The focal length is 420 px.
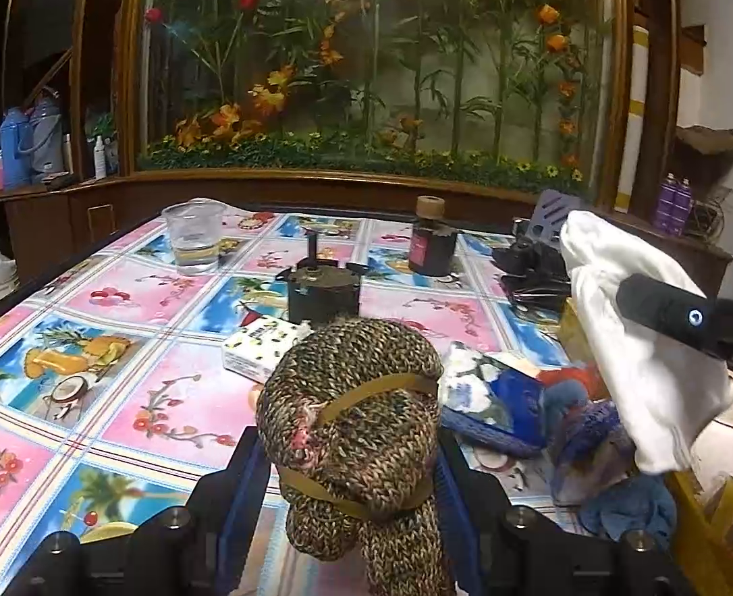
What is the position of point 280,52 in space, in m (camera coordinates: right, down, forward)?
(-0.289, -0.870, 1.254)

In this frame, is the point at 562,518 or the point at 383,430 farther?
the point at 562,518

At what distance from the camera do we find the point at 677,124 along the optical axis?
1.197 meters

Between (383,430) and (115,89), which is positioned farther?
(115,89)

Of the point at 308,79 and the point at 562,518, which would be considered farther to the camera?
the point at 308,79

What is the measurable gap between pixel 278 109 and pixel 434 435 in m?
1.441

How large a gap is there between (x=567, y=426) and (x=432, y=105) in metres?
1.363

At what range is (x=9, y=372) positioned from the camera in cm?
24.2

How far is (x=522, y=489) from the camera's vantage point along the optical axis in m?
0.212

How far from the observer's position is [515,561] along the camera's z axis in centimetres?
6.3

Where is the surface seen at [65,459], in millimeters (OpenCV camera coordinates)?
(-184, 96, 189)

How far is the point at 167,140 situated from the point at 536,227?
1419mm

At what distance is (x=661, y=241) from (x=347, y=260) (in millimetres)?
1317

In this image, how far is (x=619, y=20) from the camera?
42.24 inches

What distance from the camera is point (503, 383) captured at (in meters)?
0.241

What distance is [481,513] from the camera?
0.075 m

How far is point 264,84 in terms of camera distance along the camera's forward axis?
4.213ft
